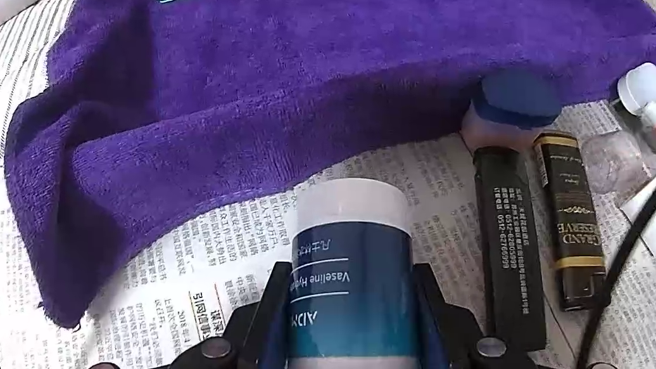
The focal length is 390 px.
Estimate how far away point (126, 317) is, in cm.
11.7
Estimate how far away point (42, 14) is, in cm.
21.0
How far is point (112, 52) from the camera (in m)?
0.149
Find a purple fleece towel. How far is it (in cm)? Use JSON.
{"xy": [352, 33], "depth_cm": 18.5}
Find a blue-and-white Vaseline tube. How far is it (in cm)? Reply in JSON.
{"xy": [352, 305], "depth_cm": 9.0}
